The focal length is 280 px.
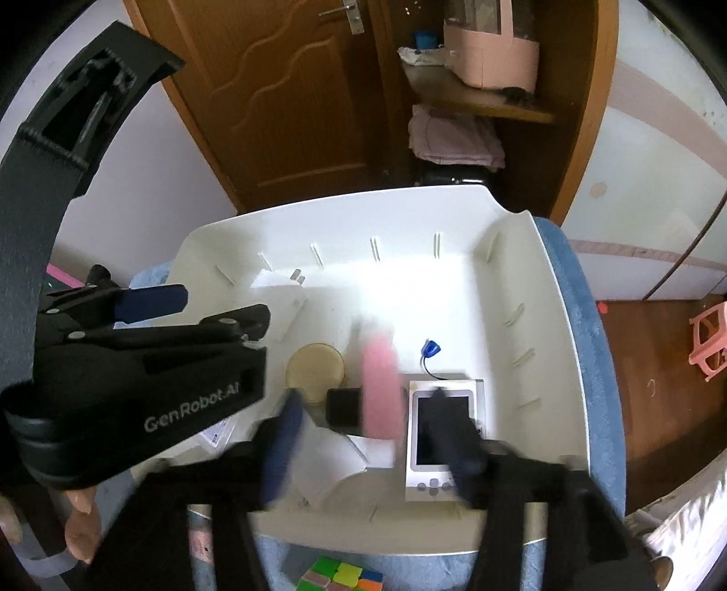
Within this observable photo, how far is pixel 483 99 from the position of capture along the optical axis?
1.248 feet

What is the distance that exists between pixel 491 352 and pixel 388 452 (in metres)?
0.115

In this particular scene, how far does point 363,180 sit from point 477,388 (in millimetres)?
1196

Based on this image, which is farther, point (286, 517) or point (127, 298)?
point (286, 517)

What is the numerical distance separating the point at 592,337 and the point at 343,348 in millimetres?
236

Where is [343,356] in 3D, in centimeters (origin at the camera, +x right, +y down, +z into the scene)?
(-2.1, 3.0, 23.6)

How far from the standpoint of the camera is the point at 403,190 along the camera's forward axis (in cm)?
19.5

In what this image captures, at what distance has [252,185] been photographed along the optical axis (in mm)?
1155

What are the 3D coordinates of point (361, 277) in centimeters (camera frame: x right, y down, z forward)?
(-0.7, -4.2, 26.6)

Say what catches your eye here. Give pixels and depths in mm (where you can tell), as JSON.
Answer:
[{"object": "corner shelf", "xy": [477, 98], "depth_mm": 383}, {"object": "pink bristly hair roller", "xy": [380, 387], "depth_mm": 184}, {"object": "white handheld game console", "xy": [425, 443]}, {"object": "blue towel-covered table", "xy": [580, 318], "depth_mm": 212}, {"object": "colourful puzzle cube", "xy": [341, 575]}, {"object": "round yellowish lid", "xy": [315, 371], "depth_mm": 219}]

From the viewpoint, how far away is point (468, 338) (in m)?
0.225

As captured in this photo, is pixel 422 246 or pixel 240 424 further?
pixel 422 246

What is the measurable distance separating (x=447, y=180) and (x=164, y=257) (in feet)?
3.321

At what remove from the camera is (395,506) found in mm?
173

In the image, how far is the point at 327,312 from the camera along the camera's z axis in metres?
0.257

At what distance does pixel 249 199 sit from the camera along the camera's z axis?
1.232 m

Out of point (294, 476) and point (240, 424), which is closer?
point (294, 476)

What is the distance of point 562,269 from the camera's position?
23.7 centimetres
